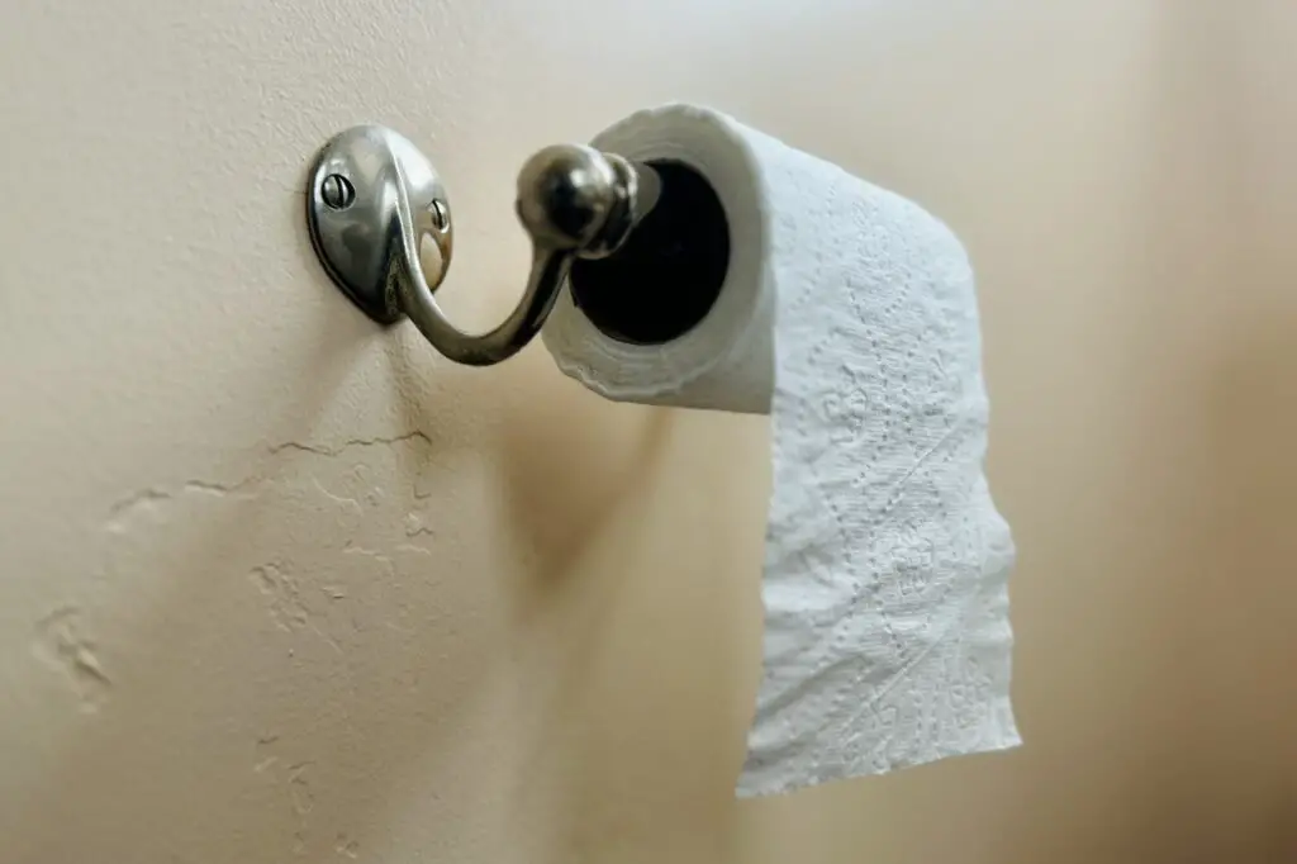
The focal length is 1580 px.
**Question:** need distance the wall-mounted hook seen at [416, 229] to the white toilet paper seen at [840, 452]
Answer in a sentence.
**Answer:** The real-world distance between the wall-mounted hook seen at [416, 229] and the white toilet paper seen at [840, 452] is approximately 11.7 cm.

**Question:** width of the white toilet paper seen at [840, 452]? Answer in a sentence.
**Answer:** The estimated width of the white toilet paper seen at [840, 452] is 9.9 cm.

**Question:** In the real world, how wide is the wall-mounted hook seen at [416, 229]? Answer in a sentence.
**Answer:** The wall-mounted hook seen at [416, 229] has a width of 5.3 cm.

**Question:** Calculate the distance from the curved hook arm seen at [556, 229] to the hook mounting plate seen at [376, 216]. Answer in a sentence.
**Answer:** The estimated distance from the hook mounting plate seen at [376, 216] to the curved hook arm seen at [556, 229] is 5.3 cm.

